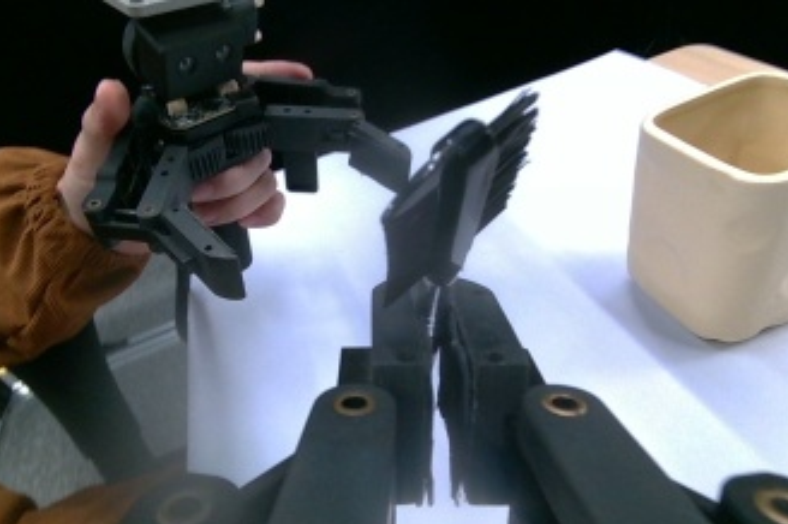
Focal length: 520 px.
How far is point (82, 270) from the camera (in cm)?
31.9
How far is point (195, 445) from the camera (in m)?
0.32
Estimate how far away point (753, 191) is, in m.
0.21
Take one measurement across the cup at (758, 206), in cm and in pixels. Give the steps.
Real size ≈ 13.6 cm
Edge pixels: (746, 338), (772, 72)
Size in pixels = √((772 - 746)² + (338 - 72)²) = 267 px
